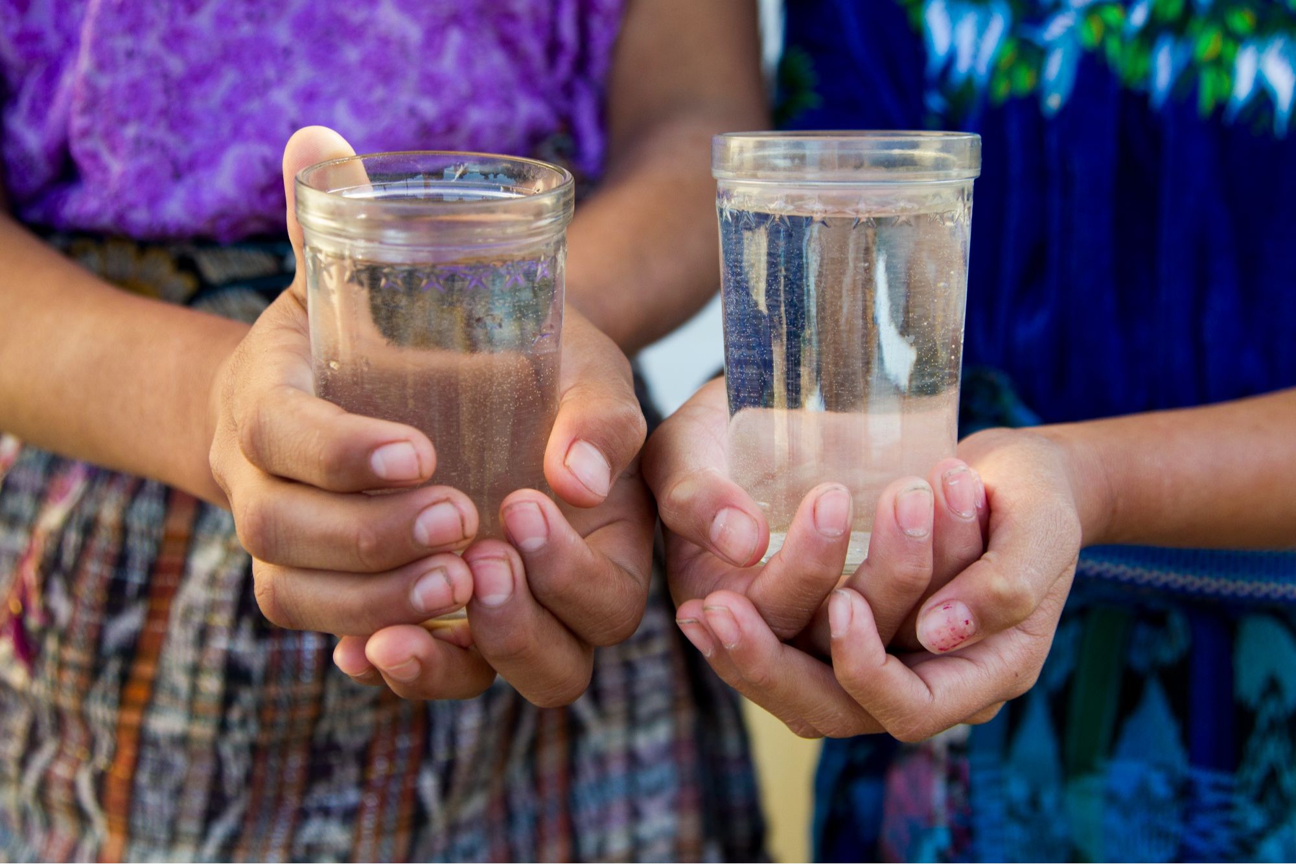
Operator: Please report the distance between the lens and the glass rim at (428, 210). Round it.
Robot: ~44 cm
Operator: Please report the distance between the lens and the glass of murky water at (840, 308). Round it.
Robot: ~50 cm
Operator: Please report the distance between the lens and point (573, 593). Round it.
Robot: ~48 cm
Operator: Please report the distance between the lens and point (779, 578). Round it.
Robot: ~47 cm
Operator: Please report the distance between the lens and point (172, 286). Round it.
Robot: ~64 cm
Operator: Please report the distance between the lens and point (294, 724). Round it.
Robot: ~61 cm
